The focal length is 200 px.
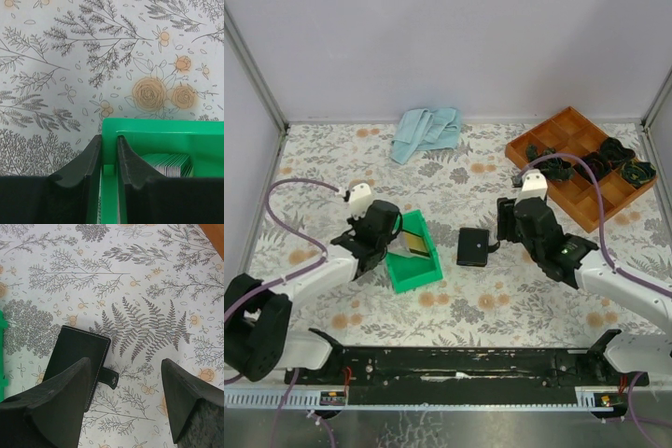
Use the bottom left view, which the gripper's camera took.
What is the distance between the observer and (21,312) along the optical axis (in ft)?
1.088

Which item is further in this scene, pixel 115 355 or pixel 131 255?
pixel 131 255

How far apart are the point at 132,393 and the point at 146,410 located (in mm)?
30

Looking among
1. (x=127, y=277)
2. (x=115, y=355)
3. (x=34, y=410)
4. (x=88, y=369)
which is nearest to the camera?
(x=34, y=410)

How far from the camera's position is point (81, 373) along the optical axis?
123 mm

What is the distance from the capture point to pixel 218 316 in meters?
0.284

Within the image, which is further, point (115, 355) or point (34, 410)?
point (115, 355)

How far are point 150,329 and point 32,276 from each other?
214 mm

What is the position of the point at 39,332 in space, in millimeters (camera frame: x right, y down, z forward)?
(-111, -5, 319)

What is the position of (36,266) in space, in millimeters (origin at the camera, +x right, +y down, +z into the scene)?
(-126, -116, 348)

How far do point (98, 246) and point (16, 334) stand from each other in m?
0.193

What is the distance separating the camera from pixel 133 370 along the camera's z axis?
285 mm

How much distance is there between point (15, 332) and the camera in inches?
12.80

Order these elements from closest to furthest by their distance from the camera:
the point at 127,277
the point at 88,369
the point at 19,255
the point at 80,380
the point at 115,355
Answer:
the point at 80,380
the point at 88,369
the point at 115,355
the point at 127,277
the point at 19,255

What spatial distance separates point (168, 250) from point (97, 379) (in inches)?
9.02

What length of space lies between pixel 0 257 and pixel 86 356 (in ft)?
0.789

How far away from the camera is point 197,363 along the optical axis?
0.274 metres

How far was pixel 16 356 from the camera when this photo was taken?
31.6cm

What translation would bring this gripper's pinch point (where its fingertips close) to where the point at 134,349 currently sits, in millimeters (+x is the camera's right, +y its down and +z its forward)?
(23, -1, 143)

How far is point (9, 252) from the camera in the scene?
14.25 inches

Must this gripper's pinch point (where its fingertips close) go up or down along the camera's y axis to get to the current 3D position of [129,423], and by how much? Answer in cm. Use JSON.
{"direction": "down", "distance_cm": 9.8}

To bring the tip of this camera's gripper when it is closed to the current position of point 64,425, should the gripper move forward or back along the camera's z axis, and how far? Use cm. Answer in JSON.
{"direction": "back", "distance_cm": 5.6}

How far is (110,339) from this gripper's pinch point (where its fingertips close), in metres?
0.153

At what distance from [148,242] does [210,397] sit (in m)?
0.309

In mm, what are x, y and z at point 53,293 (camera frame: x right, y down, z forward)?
(-93, -68, 331)

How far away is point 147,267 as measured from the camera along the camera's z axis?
0.318 metres

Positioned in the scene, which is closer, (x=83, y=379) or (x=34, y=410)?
(x=34, y=410)
